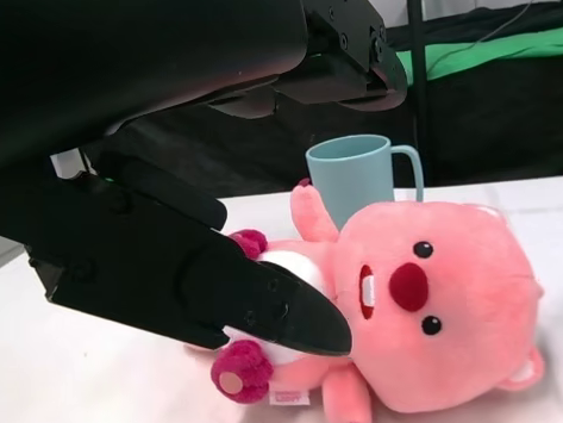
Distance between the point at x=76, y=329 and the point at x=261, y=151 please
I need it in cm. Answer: 66.6 centimetres
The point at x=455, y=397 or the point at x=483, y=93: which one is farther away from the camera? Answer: The point at x=483, y=93
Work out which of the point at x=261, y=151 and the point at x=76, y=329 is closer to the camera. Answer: The point at x=76, y=329
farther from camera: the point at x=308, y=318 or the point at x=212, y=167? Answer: The point at x=212, y=167
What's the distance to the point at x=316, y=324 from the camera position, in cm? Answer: 12.3 centimetres
